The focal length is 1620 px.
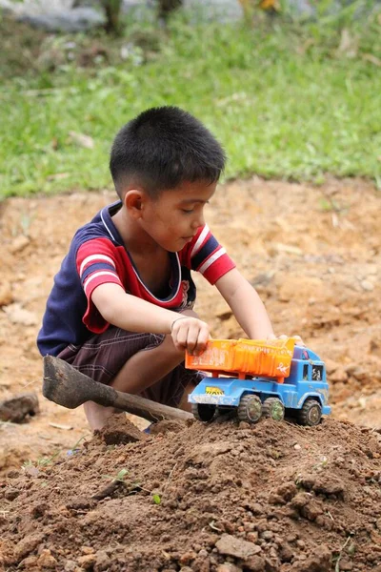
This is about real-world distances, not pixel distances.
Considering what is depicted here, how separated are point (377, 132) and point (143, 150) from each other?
8101 millimetres

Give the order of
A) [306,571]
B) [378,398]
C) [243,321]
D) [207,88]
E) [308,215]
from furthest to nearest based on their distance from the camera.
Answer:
[207,88], [308,215], [378,398], [243,321], [306,571]

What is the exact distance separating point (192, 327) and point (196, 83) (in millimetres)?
11432

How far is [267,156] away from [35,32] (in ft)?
20.7

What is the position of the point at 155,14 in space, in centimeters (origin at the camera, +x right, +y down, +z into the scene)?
(-42, -325, 1948)

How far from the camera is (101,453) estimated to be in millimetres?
5811

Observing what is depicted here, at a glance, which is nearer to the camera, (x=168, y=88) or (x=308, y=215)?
(x=308, y=215)

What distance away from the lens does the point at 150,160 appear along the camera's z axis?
630 cm

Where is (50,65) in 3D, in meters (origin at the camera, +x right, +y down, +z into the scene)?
(-1.52, -2.41, 17.71)

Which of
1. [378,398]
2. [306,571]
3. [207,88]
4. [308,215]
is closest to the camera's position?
[306,571]

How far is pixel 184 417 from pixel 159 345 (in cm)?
33

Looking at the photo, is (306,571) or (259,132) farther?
(259,132)

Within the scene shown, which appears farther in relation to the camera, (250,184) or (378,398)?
(250,184)

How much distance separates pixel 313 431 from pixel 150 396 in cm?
208

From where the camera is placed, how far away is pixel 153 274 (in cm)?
697

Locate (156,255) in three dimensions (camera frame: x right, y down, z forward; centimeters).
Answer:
(-14, -13, 690)

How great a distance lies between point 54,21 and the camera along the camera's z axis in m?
19.4

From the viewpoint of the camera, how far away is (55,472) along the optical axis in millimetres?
5673

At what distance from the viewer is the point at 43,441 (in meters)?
7.79

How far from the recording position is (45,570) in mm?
4338

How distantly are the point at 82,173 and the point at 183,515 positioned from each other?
9.22 m

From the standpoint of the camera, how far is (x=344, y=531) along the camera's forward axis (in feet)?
14.8

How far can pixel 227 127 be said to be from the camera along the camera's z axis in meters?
14.5
